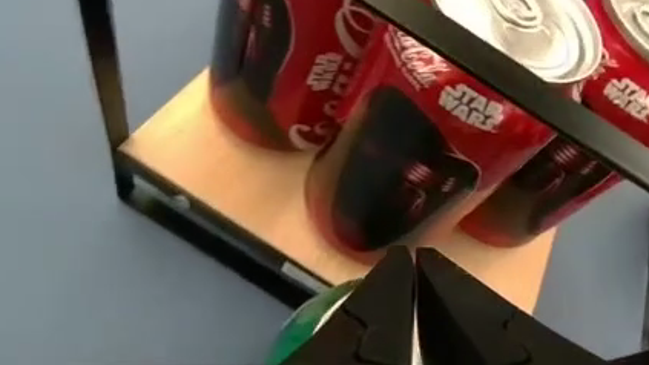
Input: Depth estimate for point (382,97), please. Answer in centimetres. Just the number.
Output: 15.4
Input: Depth estimate for point (569,63), please. Answer in centimetres. Just the number.
Output: 13.1
Input: Depth estimate for point (184,68), please. Answer in centimetres. Just the number.
Output: 29.3
Input: Depth estimate for point (562,155), please. Answer in centimetres. Just the number.
Output: 16.6
